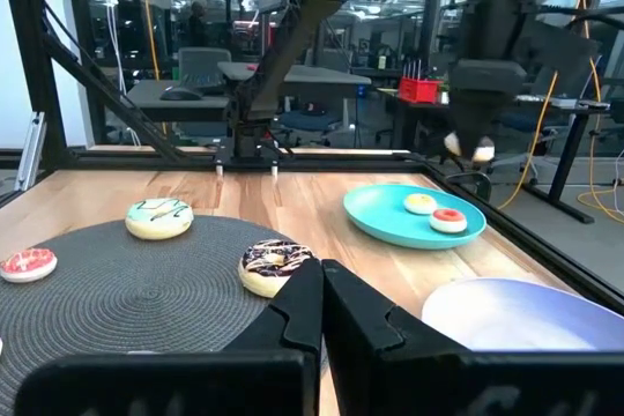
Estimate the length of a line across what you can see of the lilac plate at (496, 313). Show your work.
Real size ≈ 17.6 cm
Edges: (422, 314), (618, 314)
Size in the image = 618 - 422 = 196 px
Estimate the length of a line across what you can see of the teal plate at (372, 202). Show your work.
Real size ≈ 19.3 cm
Edges: (345, 205), (483, 228)
Size in the image = √((483 - 345)² + (228 - 205)²) = 140 px
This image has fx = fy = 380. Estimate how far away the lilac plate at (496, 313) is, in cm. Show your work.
Distance = focal length · real size / size in the image = 380 · 17.6 / 196 = 34.1 cm
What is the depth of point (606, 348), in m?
0.324
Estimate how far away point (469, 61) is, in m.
0.333
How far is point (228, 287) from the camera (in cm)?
39.9
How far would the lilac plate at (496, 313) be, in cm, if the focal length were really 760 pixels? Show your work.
Distance = focal length · real size / size in the image = 760 · 17.6 / 196 = 68.2 cm
